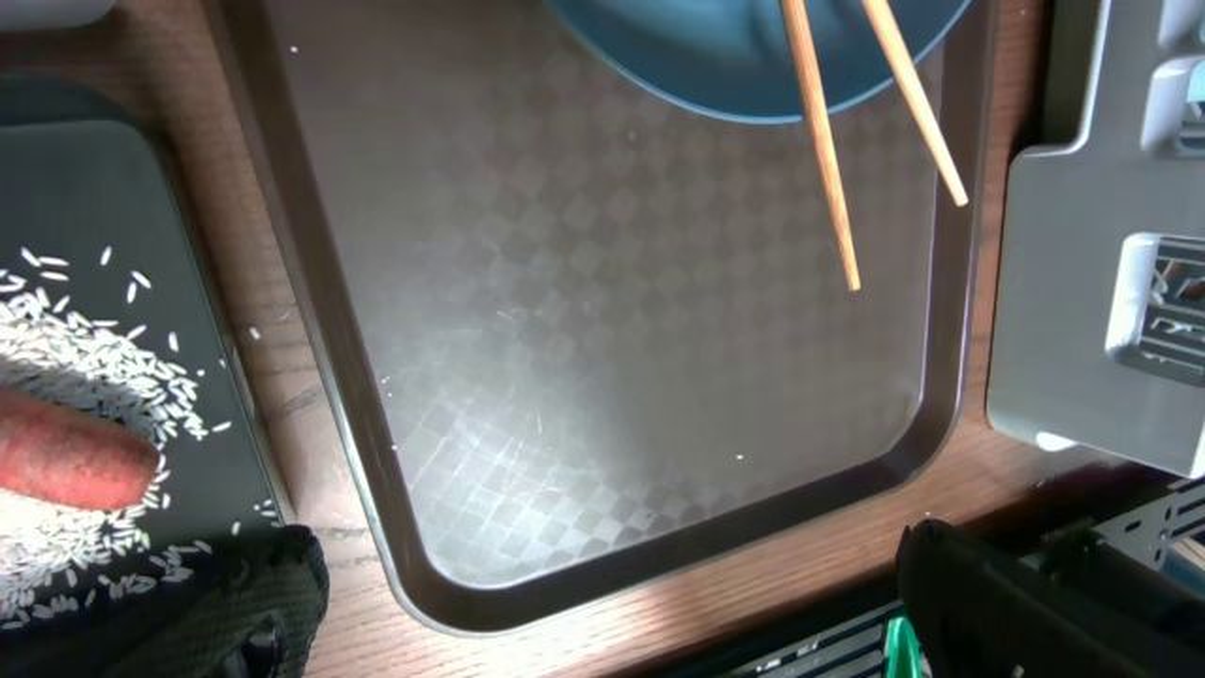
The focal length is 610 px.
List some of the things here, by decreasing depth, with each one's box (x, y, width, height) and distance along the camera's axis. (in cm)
- brown serving tray: [211, 0, 783, 635], 25.6 cm
- blue plate: [548, 0, 422, 124], 23.0 cm
- wooden chopstick: [862, 0, 106, 205], 20.3 cm
- wooden chopstick: [779, 0, 81, 292], 19.6 cm
- red sausage: [0, 388, 158, 122], 18.2 cm

